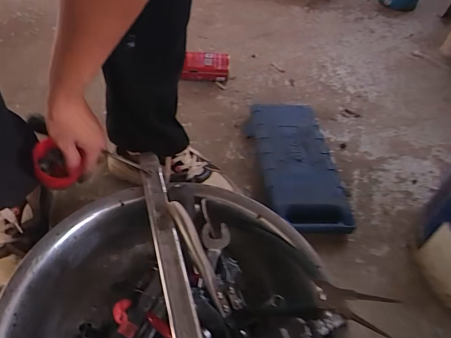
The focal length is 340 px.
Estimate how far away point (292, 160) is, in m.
0.627
